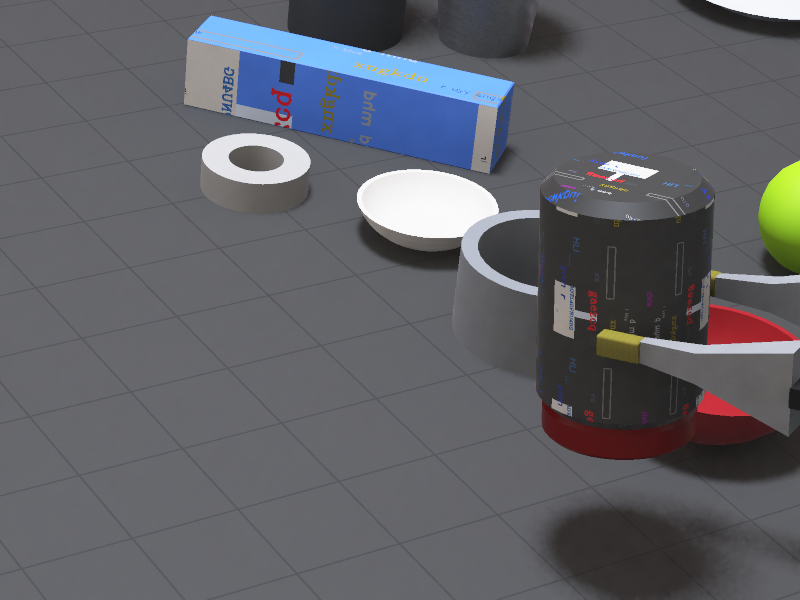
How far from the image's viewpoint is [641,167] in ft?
3.743

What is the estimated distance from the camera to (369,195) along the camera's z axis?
1.450m

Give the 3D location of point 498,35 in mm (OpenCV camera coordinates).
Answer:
(64, -171, 1652)

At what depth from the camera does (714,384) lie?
3.559 ft

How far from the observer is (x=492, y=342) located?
1329 mm

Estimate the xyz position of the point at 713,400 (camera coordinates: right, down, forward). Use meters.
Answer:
(0.162, 0.052, 1.318)

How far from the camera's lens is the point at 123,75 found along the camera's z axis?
1589 mm

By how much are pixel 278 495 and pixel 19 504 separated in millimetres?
122

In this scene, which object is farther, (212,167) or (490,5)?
(490,5)

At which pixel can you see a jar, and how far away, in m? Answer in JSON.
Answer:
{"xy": [623, 281], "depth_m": 1.107}

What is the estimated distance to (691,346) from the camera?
1093 mm

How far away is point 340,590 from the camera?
3.792 feet

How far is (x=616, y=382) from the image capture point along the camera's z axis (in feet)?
3.695

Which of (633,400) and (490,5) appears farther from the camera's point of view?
(490,5)

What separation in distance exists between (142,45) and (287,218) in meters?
0.235

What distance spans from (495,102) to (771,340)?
26.1cm

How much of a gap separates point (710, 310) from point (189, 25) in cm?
47.8

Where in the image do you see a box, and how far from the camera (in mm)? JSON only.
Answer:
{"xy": [348, 94], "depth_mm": 1523}
